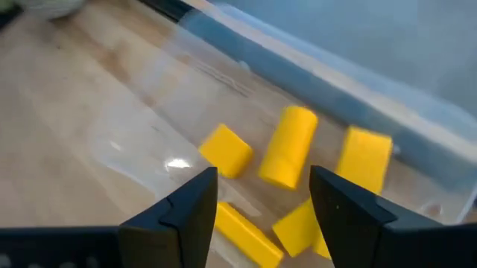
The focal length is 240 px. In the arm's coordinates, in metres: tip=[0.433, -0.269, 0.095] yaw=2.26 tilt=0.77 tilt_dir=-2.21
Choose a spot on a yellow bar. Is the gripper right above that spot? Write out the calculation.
Yellow bar: pixel (234, 226)
Where the gripper would land: (283, 201)
Offset right in the picture ≈ -0.034 m
Offset up in the picture ≈ -0.020 m
Picture right, in the arm's axes = (cos(yaw), sin(yaw)) = (cos(2.26), sin(2.26)) = (-0.636, 0.772)
Picture up, in the arm's axes = (-sin(yaw), cos(yaw)) = (-0.772, -0.636)
Move = offset right * picture right + offset up * picture up = -0.034 * (-0.636, 0.772) + (-0.020) * (-0.772, -0.636) = (0.037, -0.014) m
Target = tip + move = (0.433, -0.269) + (0.037, -0.014) = (0.470, -0.283) m
Distance to move = sqrt(0.037^2 + (-0.014)^2) = 0.040 m
Lined up (within 0.02 m)? 0.040 >= 0.02, so no
